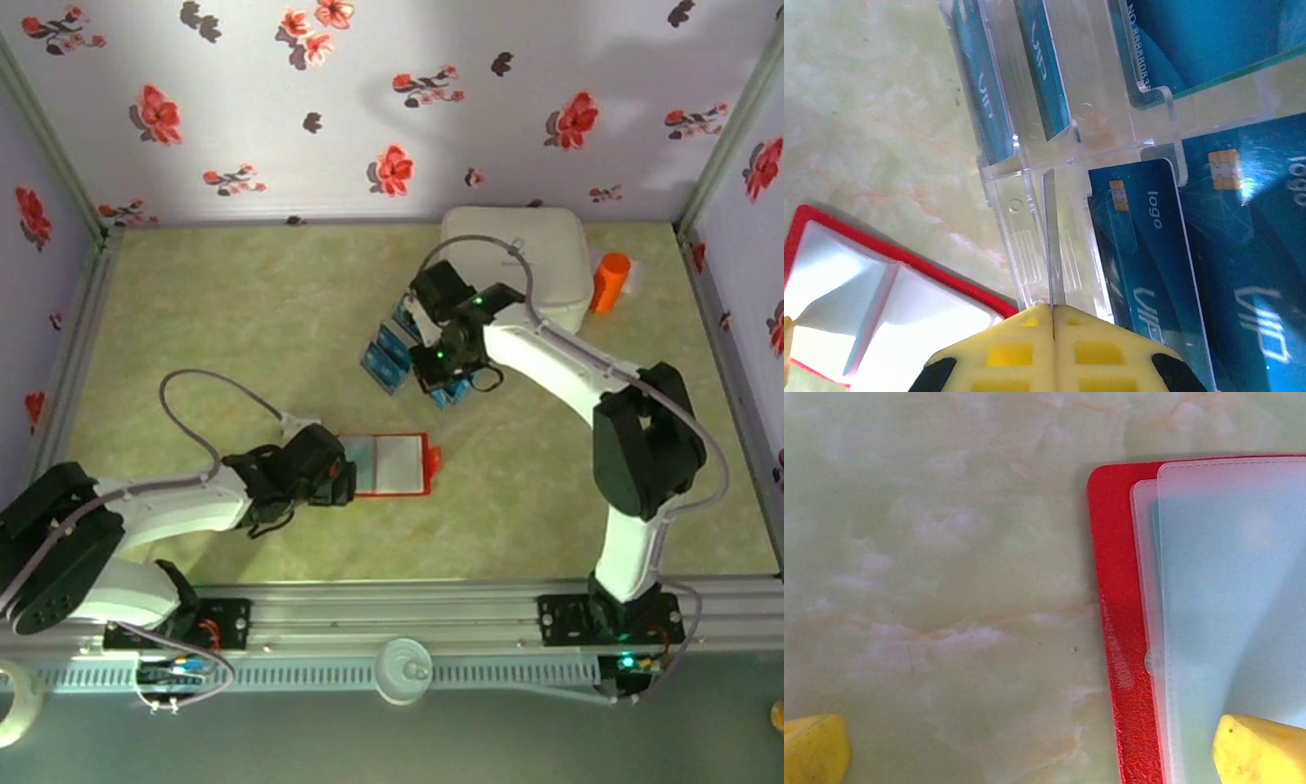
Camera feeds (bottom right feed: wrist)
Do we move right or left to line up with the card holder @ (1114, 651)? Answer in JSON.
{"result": "right"}
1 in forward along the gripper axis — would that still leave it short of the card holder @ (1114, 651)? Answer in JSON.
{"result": false}
